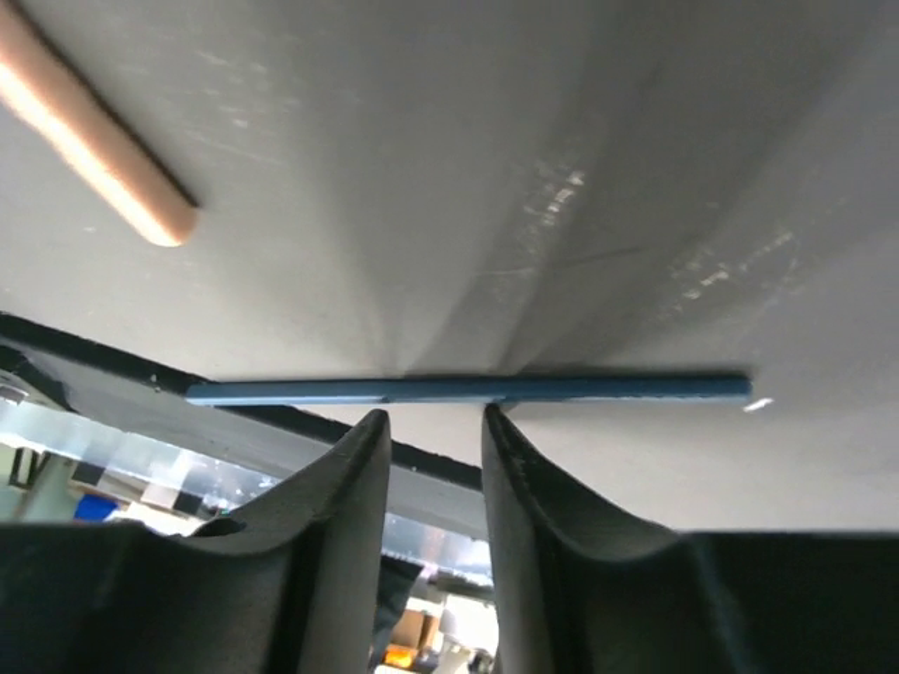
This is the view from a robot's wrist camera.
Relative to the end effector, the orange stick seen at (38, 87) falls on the left.
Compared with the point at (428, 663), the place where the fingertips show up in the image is higher.
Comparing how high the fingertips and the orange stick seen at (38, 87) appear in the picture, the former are lower.
